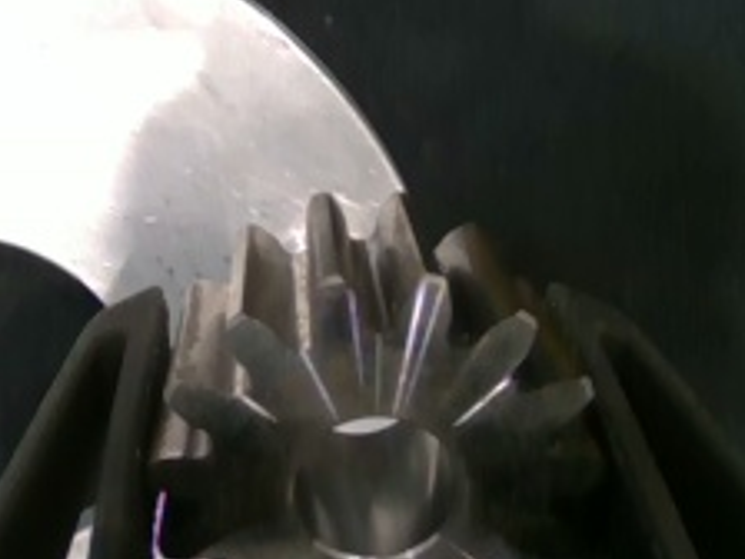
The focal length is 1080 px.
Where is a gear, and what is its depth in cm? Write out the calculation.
Position in the image: (357, 437)
Endpoints: (171, 381), (551, 481)
Size in the image = √((551 − 171)² + (481 − 381)²) = 393 px
Physical size ≈ 3.5 cm
Depth = focal length × physical size / size in the image = 1080 × 3.5 / 393 = 9.6 cm
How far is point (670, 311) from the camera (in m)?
0.15
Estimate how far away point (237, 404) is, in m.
0.10
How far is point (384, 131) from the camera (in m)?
0.15
